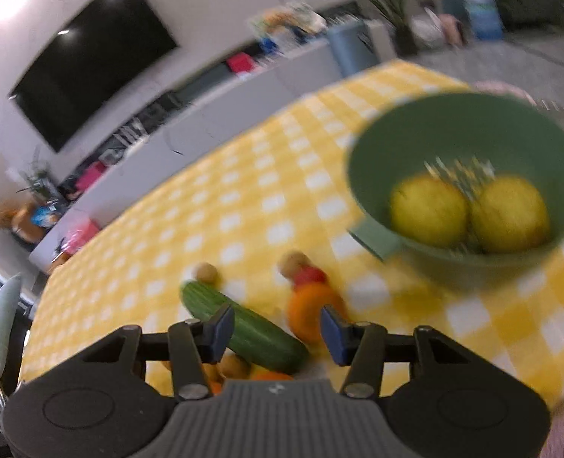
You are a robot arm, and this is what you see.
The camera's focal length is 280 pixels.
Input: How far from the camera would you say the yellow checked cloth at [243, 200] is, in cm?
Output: It's 38.3 centimetres away.
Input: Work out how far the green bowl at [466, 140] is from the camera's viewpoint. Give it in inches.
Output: Somewhere near 9.0 inches.
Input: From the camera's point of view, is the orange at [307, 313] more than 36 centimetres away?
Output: no
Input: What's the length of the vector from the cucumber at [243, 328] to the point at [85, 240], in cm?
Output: Best guess: 204.1 centimetres.
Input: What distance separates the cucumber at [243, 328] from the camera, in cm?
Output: Around 20.1 centimetres.
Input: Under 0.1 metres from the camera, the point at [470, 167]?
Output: no
